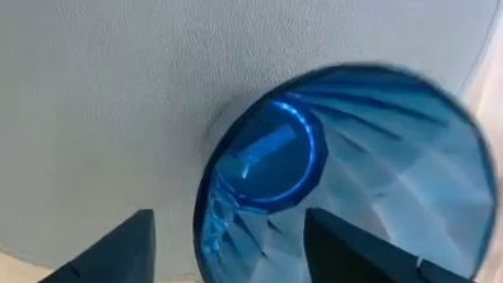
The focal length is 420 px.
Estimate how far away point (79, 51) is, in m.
0.209
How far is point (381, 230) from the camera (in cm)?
16.3
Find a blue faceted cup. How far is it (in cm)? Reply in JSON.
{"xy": [357, 144], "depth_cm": 18.3}
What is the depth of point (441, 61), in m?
0.225
